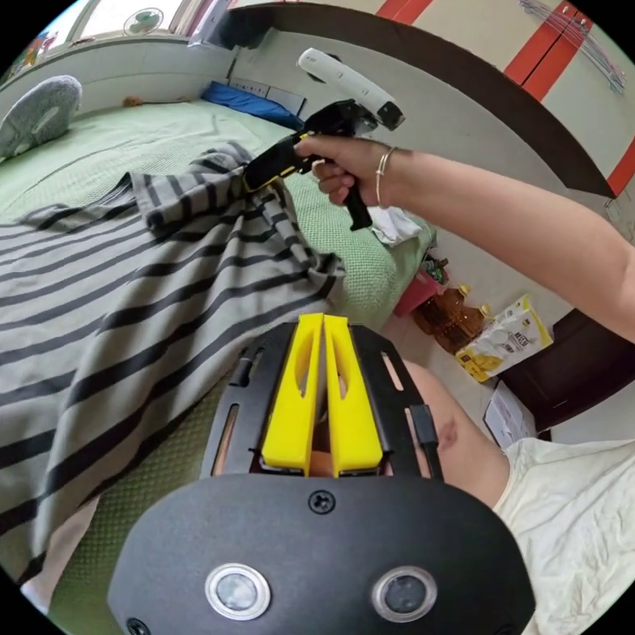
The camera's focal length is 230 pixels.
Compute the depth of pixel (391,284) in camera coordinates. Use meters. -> 0.521 meters
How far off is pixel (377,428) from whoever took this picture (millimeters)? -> 69 millimeters
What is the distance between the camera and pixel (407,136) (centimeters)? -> 98.9 centimeters
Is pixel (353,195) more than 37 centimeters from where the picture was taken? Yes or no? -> no
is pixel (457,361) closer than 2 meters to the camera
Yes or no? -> yes
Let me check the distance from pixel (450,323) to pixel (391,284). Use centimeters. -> 101.2 centimeters
